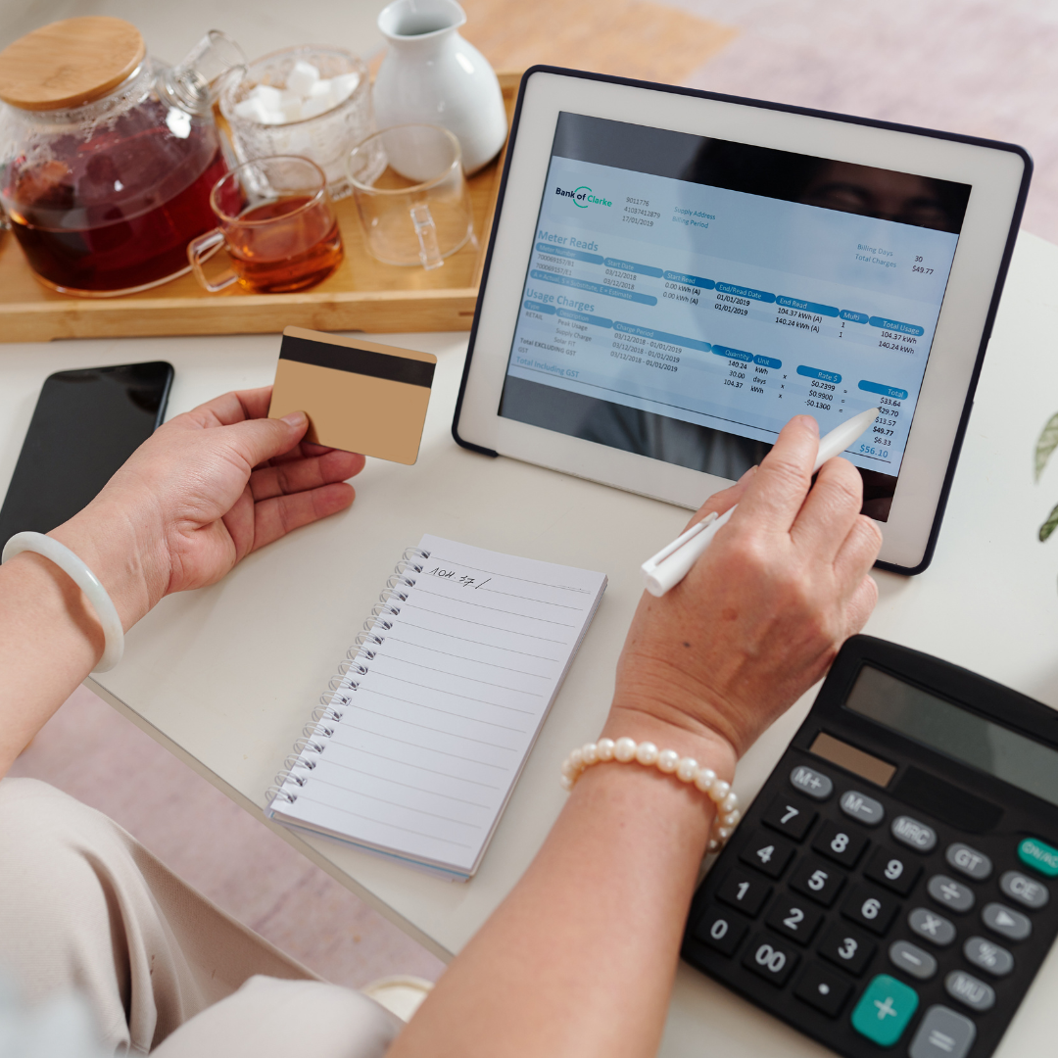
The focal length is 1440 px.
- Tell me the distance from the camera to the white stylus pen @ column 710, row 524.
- Roughly 59.0cm
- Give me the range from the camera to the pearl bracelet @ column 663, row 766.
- Roughly 54.5cm
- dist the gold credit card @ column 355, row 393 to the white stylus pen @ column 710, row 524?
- Roughly 21.6cm
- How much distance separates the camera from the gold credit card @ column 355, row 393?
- Roughly 71.8cm
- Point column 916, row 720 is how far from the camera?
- Roughly 55.9cm
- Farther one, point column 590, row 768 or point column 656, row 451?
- Point column 656, row 451
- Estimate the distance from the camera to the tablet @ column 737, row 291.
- Roughly 66.3cm
